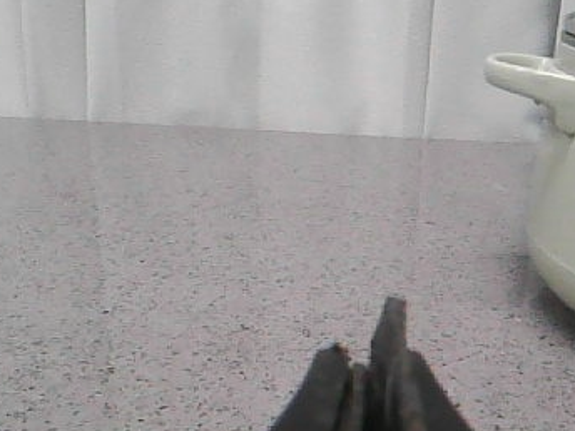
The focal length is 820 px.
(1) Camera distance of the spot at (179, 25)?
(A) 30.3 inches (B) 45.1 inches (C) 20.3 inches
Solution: A
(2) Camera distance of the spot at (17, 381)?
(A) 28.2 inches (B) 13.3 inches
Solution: B
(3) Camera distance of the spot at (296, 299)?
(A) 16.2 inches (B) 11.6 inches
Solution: A
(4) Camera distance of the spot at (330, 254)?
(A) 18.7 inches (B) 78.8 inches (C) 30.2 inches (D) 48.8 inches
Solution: A
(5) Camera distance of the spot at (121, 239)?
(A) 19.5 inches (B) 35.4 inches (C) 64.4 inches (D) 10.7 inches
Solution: A
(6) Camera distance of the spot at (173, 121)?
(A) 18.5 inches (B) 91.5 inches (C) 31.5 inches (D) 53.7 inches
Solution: C
